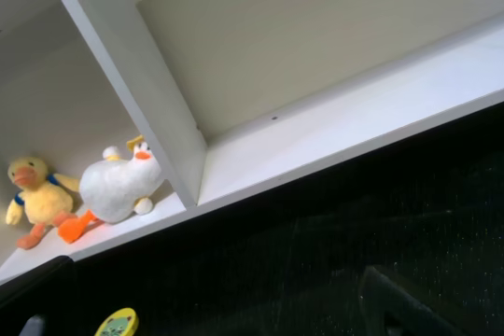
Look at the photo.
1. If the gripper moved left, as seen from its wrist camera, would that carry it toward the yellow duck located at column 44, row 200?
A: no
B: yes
B: yes
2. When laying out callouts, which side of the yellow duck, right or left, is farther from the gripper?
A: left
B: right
A: left
